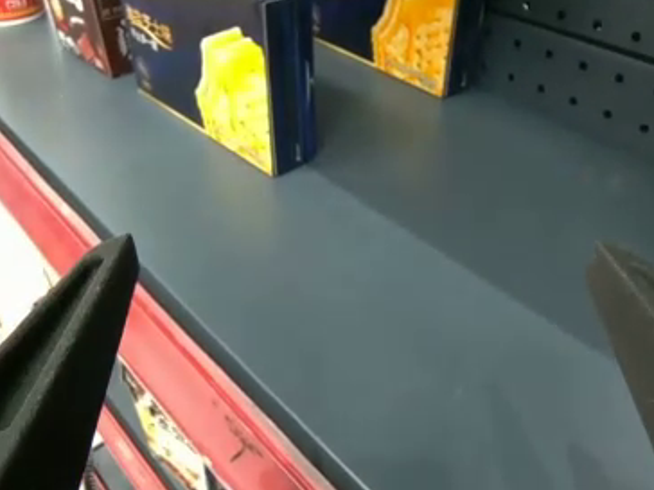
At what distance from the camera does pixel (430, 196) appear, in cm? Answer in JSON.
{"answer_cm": 35.5}
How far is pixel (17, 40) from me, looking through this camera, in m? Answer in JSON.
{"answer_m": 0.530}
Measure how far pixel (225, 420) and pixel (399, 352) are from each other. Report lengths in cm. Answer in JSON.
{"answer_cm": 8.7}
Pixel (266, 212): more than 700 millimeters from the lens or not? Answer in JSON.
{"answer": false}
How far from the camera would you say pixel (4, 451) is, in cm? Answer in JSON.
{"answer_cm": 7.1}
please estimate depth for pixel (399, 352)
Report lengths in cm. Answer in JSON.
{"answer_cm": 27.2}
